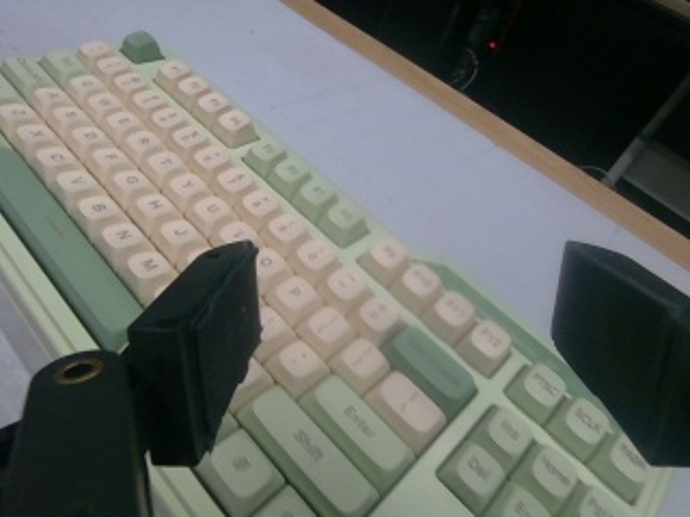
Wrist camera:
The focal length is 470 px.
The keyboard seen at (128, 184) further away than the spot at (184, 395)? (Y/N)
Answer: Y.
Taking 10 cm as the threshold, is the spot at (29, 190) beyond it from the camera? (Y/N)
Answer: Y.
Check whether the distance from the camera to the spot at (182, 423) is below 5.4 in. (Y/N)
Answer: Y.
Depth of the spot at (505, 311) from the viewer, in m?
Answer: Approximately 0.210 m.
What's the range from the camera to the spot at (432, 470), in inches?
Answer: Approximately 6.2 in.
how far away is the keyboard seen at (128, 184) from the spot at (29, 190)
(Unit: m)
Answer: Approximately 0.036 m.
